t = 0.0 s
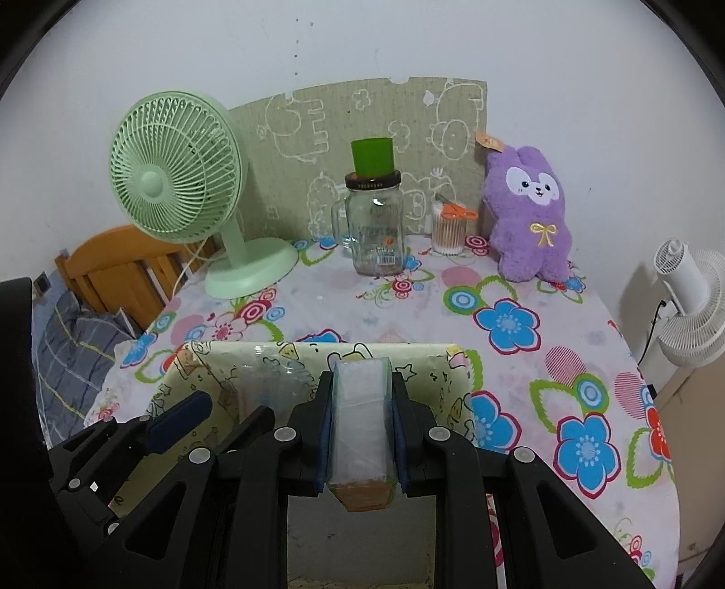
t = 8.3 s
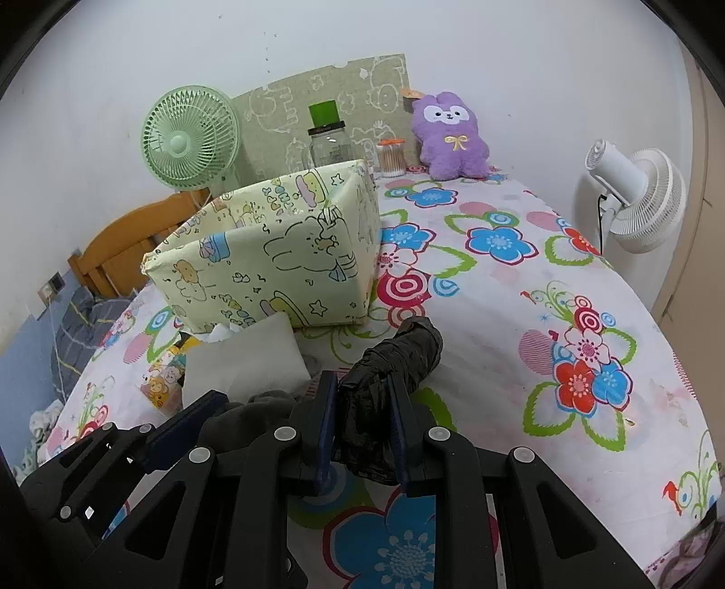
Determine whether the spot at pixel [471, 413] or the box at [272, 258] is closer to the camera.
spot at pixel [471, 413]
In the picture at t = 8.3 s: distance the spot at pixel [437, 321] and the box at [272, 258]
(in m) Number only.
0.127
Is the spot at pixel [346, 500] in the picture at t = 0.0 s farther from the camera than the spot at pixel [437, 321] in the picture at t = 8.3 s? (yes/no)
No
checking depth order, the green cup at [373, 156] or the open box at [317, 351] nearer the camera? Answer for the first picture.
open box
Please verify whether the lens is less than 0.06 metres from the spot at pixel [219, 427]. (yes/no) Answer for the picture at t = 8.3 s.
No
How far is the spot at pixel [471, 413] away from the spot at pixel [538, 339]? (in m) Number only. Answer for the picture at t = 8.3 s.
0.078
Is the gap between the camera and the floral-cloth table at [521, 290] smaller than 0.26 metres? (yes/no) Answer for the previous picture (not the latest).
No
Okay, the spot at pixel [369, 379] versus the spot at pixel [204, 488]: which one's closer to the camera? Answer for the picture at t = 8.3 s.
spot at pixel [204, 488]
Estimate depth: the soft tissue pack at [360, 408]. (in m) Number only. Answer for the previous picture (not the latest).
0.095
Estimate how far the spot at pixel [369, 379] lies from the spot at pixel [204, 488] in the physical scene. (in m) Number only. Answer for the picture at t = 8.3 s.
0.077
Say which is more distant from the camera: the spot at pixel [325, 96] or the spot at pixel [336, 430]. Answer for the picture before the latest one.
spot at pixel [325, 96]
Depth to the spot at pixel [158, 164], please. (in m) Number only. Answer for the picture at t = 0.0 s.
0.220
